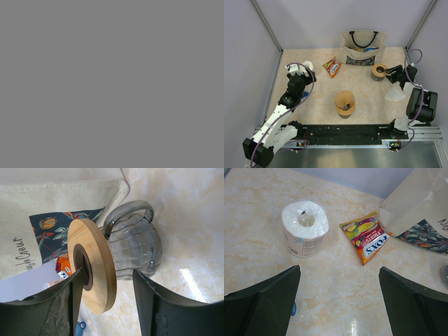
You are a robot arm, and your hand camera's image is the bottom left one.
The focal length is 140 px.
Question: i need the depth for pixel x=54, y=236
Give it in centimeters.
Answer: 26.1

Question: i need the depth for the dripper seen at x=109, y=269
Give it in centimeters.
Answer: 12.4

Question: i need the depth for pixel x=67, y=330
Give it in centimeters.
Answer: 9.2

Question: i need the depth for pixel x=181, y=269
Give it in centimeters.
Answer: 17.9

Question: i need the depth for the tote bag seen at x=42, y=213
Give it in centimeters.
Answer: 20.8

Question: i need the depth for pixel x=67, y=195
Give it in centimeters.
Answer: 20.0

